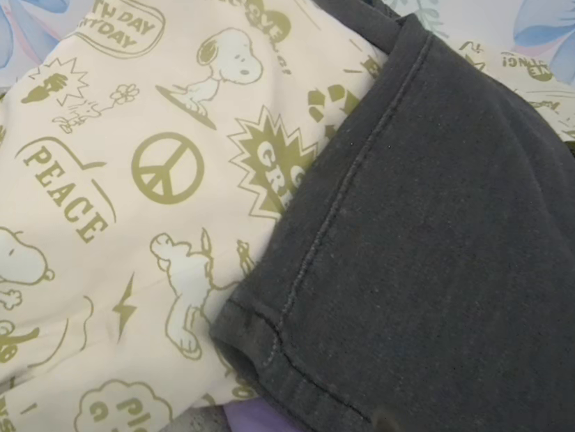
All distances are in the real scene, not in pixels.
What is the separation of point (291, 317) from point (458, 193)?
97 mm

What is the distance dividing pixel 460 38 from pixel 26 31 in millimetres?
434

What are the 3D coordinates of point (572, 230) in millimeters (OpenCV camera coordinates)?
(130, 4, 283)

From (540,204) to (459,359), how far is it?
0.084 meters

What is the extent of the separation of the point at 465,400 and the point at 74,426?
0.144 meters

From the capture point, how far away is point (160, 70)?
224 millimetres

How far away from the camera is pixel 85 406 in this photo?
0.167m

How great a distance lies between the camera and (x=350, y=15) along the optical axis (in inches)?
11.10

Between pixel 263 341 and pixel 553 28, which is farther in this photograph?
pixel 553 28

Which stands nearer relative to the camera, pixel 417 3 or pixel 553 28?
pixel 417 3

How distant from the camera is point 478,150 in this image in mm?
250

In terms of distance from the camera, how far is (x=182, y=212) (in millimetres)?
190

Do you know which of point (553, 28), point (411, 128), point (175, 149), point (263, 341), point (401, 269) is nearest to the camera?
point (263, 341)

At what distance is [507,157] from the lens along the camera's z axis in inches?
9.98

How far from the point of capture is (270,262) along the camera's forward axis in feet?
0.623

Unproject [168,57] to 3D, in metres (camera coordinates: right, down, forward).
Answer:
(-0.061, -0.076, 0.229)

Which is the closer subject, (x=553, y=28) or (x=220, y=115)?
(x=220, y=115)

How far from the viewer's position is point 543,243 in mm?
240

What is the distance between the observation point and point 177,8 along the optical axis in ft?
0.767

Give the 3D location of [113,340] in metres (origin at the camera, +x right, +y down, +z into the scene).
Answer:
(-0.067, 0.045, 0.174)

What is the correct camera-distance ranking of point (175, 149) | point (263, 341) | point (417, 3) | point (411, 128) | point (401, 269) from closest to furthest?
point (263, 341) → point (175, 149) → point (401, 269) → point (411, 128) → point (417, 3)

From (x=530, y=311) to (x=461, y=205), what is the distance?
4.4cm

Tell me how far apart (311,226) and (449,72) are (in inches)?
4.34
